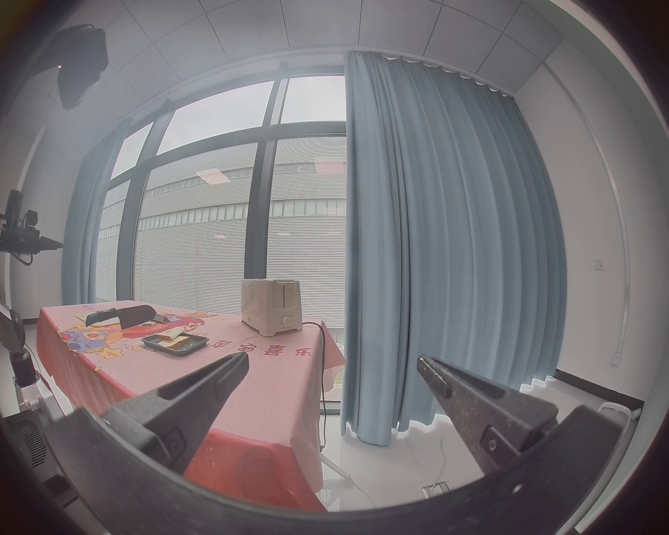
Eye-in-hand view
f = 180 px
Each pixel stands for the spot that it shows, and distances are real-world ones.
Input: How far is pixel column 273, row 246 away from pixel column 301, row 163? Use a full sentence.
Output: Between pixel column 273, row 246 and pixel column 301, row 163, the distance is 58.8 cm.
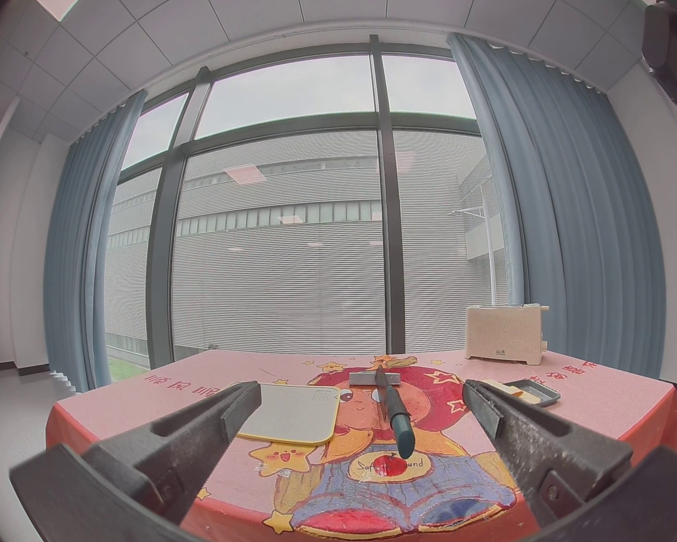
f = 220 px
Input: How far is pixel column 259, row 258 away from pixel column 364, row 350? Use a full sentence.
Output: Between pixel column 259, row 258 and pixel column 364, row 350, the distance is 73.6 cm.
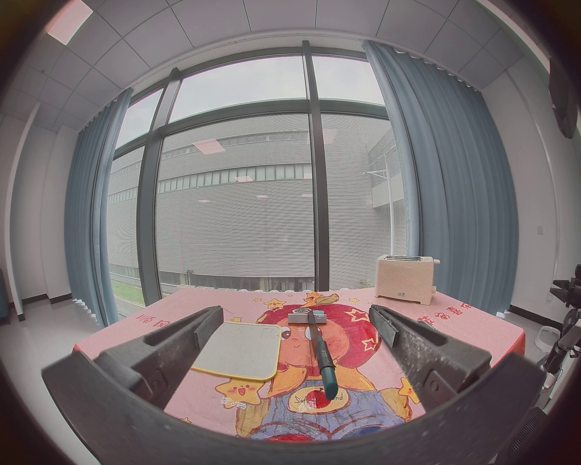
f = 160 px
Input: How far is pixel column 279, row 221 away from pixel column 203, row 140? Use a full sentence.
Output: Between pixel column 279, row 221 and pixel column 203, row 140, the distance is 93.7 cm.
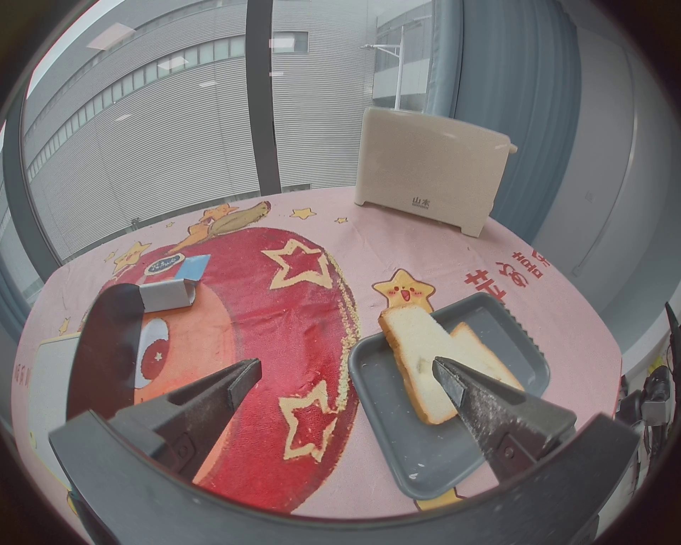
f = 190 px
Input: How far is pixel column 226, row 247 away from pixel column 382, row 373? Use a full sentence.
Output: Between pixel column 226, row 247 and pixel column 382, row 373, the distance is 22.8 cm.
